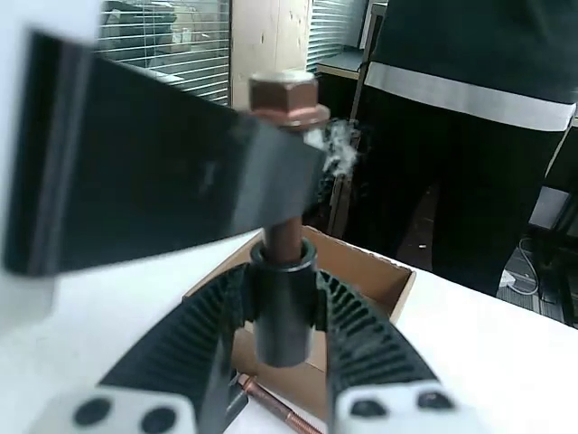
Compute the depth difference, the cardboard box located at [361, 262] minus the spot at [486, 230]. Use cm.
-44.4 cm
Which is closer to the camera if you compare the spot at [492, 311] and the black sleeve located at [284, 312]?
The black sleeve located at [284, 312]
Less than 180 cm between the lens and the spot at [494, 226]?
Yes
